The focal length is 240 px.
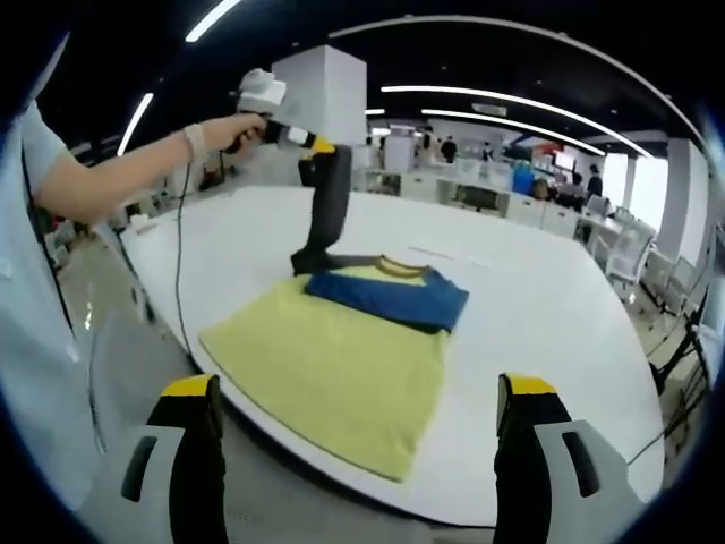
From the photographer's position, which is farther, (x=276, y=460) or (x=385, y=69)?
(x=385, y=69)

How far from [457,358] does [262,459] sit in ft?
0.973

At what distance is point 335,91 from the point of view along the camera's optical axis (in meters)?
2.481

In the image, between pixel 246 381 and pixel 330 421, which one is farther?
pixel 246 381

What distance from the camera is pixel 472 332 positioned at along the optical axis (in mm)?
368

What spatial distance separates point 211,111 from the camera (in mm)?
4251

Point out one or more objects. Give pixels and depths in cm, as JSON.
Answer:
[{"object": "garment", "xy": [391, 297], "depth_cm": 45.7}]

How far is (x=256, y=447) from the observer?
0.666 feet

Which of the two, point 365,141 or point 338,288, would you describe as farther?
point 365,141

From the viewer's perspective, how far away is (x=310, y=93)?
242.2 cm

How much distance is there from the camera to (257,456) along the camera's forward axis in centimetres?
19.3

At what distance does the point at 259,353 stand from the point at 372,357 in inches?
6.67

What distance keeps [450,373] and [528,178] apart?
2470 mm

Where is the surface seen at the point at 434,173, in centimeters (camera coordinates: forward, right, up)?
(243.0, 85.1, 109.8)

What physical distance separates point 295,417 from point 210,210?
1.331m

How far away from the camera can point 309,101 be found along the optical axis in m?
2.486

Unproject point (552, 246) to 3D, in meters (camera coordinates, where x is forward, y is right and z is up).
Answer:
(0.730, 0.781, 0.104)

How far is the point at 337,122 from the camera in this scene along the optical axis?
2.711 metres
